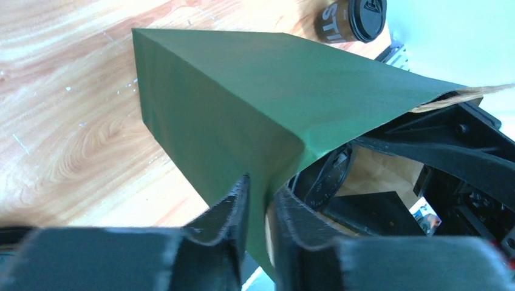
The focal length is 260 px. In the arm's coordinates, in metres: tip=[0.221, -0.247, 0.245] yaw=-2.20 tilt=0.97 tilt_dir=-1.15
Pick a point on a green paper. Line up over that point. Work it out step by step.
Green paper: at (258, 98)
Spot straight below the gripper: (217, 166)
Error right in the picture ≈ 0.000 m
Error up in the picture ≈ 0.046 m
Picture right, in the arm's axes = (cos(yaw), sin(yaw)) = (cos(-2.20), sin(-2.20)) = (-0.589, -0.808)
Picture up, in the arm's axes = (-sin(yaw), cos(yaw)) = (0.808, -0.589)
Move = error right · picture right + error up · picture up = 0.000 · (-0.589, -0.808) + 0.046 · (0.808, -0.589) = (0.037, -0.027) m
Goal = tip + move = (0.221, -0.247) + (0.037, -0.027) = (0.258, -0.274) m
Distance to move = √(0.037² + (-0.027)²) = 0.046 m
Already lined up (within 0.02 m)? 0.046 ≥ 0.02, so no
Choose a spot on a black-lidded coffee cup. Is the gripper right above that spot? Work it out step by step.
Black-lidded coffee cup: at (351, 20)
Spot straight below the gripper: (217, 166)
Error right in the picture ≈ 0.284 m
Error up in the picture ≈ 0.198 m
Picture right, in the arm's axes = (cos(yaw), sin(yaw)) = (cos(-2.20), sin(-2.20)) = (-0.589, -0.808)
Picture up, in the arm's axes = (-sin(yaw), cos(yaw)) = (0.808, -0.589)
Move = error right · picture right + error up · picture up = 0.284 · (-0.589, -0.808) + 0.198 · (0.808, -0.589) = (-0.007, -0.346) m
Goal = tip + move = (0.221, -0.247) + (-0.007, -0.346) = (0.214, -0.593) m
Distance to move = √((-0.007)² + (-0.346)²) = 0.346 m
Lined up (within 0.02 m)? 0.346 ≥ 0.02, so no
